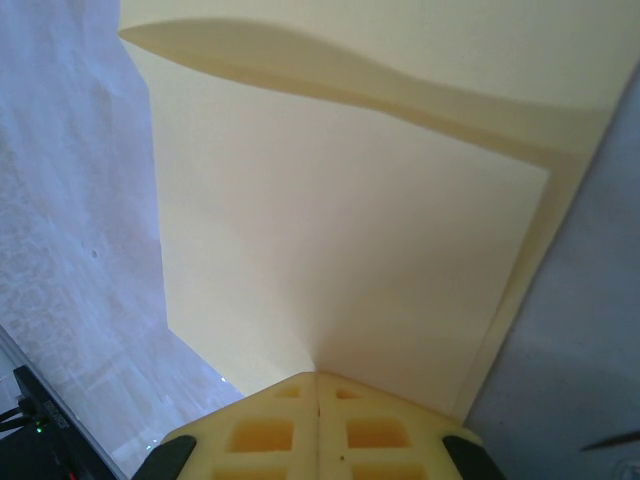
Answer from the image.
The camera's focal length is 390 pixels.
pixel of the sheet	(350, 230)
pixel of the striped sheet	Can't see any striped sheet
